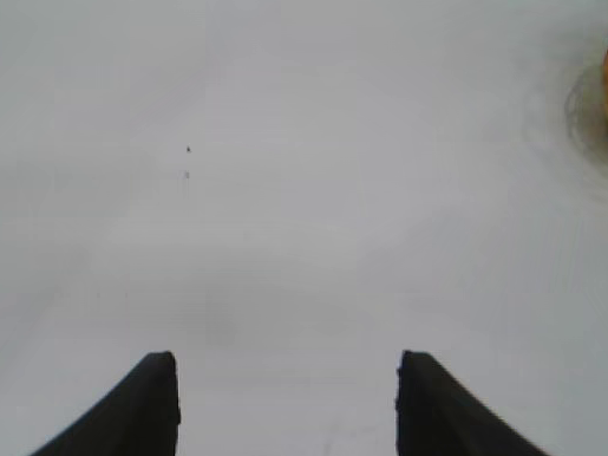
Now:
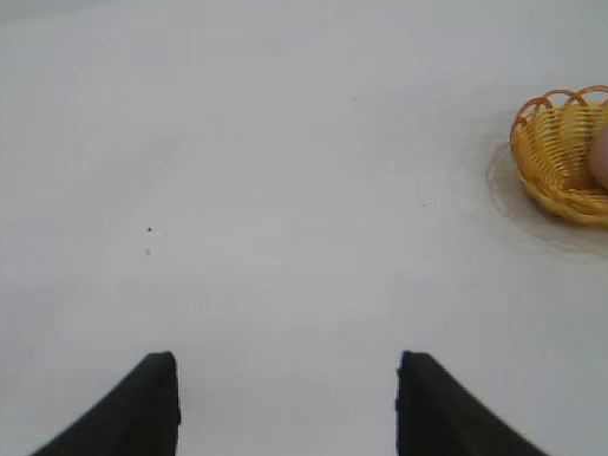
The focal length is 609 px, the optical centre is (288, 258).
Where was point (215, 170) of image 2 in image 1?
[261, 81]
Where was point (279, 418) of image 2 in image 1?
[313, 363]
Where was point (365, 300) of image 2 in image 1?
[415, 242]
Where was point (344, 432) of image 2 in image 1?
[381, 384]
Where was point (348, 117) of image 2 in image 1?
[414, 25]
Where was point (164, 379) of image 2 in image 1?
on the gripper
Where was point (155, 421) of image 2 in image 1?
on the gripper
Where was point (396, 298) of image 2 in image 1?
[449, 242]
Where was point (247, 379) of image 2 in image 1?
[282, 319]
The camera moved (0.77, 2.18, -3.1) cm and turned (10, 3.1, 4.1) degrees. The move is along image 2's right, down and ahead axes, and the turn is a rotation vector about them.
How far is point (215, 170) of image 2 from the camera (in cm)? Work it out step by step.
Same point in image 1: (261, 81)
Lens distortion: small
Without the rotation = (261, 81) rotated by (-10, -3.1, -4.1) degrees = (221, 195)
Shift in y = 195 − 170 = 25 px
Pixels from centre = 195 − 258 = -63 px
Depth = (focal length × move down − pixels from centre × move ahead) / shift = (609 × 2.18 − (-63) × (-3.1)) / 25 = (1327.62 − 195.3) / 25 = 1132.32 / 25 = 45.3 cm
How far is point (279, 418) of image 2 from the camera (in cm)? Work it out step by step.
Same point in image 1: (313, 363)
Lens distortion: small
Without the rotation = (313, 363) rotated by (-10, -3.1, -4.1) degrees = (292, 476)
Shift in y = 476 − 418 = 58 px
Pixels from centre = 476 − 258 = 218 px
Depth = (focal length × move down − pixels from centre × move ahead) / shift = (609 × 2.18 − 218 × (-3.1)) / 58 = (1327.62 − (-675.8)) / 58 = 2003.42 / 58 = 34.5 cm
